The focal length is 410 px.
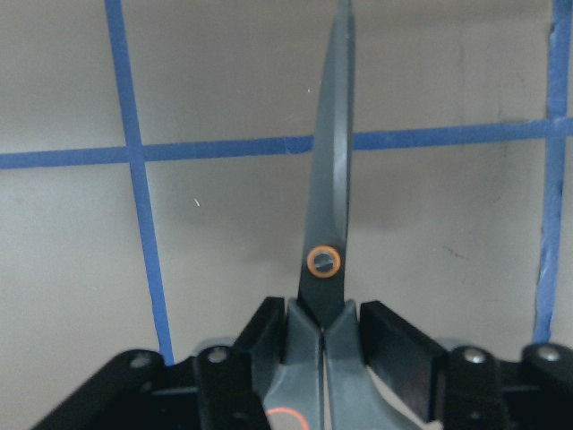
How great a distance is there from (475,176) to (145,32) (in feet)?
0.645

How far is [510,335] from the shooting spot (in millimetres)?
237

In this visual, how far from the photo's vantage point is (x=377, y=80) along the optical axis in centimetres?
21.8

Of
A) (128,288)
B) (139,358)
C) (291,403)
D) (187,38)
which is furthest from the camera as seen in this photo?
(128,288)

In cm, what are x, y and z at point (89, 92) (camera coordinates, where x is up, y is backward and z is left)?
(7.0, -23.8, 11.5)

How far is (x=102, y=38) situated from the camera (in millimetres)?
231

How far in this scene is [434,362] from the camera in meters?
0.103

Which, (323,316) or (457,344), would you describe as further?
(457,344)

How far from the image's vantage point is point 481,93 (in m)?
0.214

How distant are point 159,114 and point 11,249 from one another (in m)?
0.134

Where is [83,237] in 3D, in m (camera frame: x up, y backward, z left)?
(-0.015, -0.256, 0.128)

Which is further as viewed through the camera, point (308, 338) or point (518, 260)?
point (518, 260)

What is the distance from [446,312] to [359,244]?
0.210 feet

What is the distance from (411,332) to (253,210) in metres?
0.140

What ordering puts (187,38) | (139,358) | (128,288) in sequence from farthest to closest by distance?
(128,288)
(187,38)
(139,358)

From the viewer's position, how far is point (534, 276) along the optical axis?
0.754 feet

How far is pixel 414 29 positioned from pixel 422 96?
34 mm

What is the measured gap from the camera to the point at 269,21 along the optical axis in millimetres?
219

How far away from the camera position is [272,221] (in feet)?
0.789

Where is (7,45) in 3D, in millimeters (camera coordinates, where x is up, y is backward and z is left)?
(98, -238, 164)

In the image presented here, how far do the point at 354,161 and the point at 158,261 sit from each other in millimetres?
132

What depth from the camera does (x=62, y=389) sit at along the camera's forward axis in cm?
27.9
